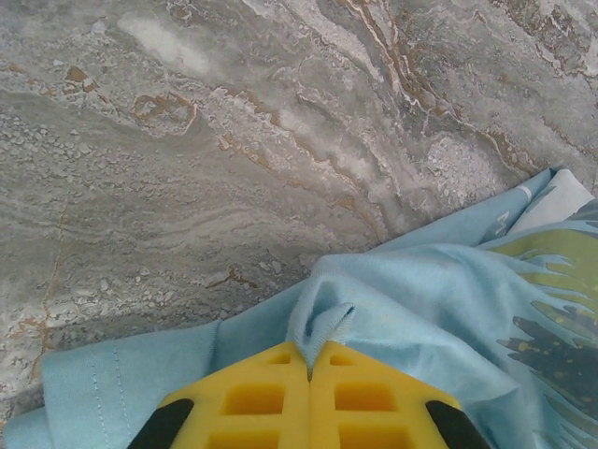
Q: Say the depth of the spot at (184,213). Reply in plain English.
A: I'd estimate 5.5 in.
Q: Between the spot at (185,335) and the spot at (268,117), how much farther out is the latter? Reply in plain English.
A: About 1.0 in further away.
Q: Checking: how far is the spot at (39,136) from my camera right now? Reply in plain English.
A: Depth: 4.7 in.
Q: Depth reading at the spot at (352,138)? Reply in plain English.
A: Approximately 6.8 in.
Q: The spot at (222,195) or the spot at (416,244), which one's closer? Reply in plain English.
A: the spot at (222,195)
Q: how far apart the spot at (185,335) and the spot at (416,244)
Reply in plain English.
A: That's roughly 4.5 in.
